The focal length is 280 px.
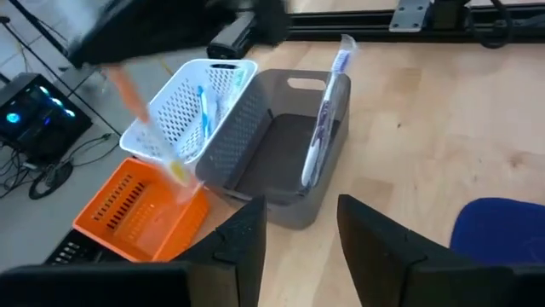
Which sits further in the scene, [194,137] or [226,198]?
[194,137]

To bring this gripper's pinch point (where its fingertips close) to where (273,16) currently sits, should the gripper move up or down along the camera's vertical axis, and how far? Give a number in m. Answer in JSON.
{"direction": "up", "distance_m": 0.088}

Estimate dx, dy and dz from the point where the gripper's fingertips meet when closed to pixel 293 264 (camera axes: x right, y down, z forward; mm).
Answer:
(10, 100, 194)

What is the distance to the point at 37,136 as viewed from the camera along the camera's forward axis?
6.264 ft

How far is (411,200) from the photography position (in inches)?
12.13

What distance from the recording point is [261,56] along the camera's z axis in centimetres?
56.1

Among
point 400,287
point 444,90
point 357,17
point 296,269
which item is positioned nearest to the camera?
point 400,287

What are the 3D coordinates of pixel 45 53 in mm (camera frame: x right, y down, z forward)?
(-2197, -986, 2616)

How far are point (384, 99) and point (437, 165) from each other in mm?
129

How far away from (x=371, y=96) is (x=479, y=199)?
199mm

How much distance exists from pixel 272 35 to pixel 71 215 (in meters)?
1.976

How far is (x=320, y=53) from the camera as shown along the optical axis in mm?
515

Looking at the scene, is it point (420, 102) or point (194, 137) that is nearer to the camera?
point (420, 102)

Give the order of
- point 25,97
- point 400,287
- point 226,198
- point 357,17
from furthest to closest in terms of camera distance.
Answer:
point 25,97, point 357,17, point 226,198, point 400,287

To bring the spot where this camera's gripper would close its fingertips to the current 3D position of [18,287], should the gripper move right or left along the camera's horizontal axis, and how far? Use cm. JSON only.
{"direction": "left", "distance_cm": 4.4}

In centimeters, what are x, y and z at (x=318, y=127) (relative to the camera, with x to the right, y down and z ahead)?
(5.4, -3.5, 33.6)

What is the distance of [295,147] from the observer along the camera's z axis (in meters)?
0.397

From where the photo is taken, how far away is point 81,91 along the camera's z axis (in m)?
2.532

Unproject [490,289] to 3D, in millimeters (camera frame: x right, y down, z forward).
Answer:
(31, 19, 39)

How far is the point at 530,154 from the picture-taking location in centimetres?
30.2

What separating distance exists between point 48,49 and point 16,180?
1387mm

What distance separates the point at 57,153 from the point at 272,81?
7.500ft

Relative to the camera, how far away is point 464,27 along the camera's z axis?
16.71 inches

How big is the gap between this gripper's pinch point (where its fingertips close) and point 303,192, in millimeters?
241

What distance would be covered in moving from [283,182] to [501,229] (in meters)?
0.236

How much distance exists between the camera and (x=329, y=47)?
518 millimetres

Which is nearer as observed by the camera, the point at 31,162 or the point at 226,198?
the point at 226,198
